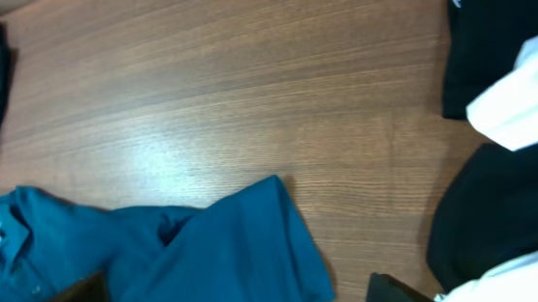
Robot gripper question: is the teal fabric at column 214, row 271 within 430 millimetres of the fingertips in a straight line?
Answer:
yes
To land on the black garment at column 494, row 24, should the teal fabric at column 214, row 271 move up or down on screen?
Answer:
up
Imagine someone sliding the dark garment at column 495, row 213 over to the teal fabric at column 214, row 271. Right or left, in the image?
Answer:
left
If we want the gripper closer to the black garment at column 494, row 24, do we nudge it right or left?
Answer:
right
